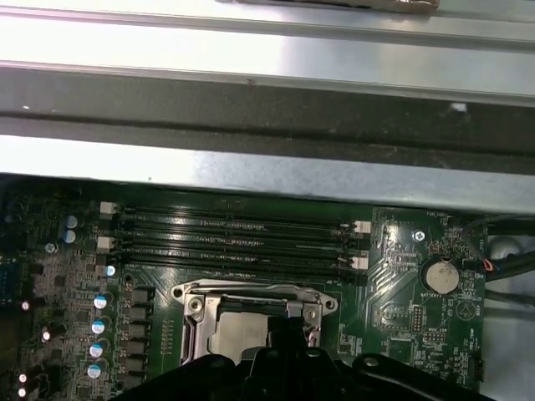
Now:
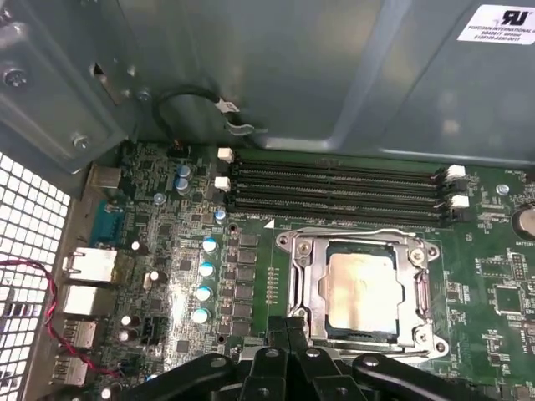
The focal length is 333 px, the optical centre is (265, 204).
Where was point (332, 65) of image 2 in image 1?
hidden
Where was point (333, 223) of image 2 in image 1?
[230, 274]
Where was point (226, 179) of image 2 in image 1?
[109, 239]
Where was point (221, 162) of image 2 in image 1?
[104, 218]
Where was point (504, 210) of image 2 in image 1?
[416, 258]
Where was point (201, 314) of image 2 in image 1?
[94, 370]
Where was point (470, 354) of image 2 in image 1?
out of view
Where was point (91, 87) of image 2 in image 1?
out of view
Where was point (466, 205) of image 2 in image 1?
[365, 267]
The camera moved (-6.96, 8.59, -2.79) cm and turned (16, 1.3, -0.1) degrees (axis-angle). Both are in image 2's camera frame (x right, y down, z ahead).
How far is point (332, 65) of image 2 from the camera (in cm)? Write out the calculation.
Match in image 1: hidden, so can't triangulate
Depth by eye ≈ 15.5 cm
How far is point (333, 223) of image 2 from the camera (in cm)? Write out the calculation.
Match in image 1: (230, 274)
Lens distortion: small
Without the rotation = (230, 274) rotated by (-16, -1.3, 0.1) degrees = (218, 380)
Parallax in y = 380 − 223 = 157 px
Pixels from centre = 380 − 204 = 176 px
Depth = (focal length × move down − pixels from centre × move ahead) ÷ parallax = (333 × 8.59 − 176 × (-2.79)) ÷ 157 = (2860.47 − (-491.04)) ÷ 157 = 3351.51 ÷ 157 = 21.3 cm
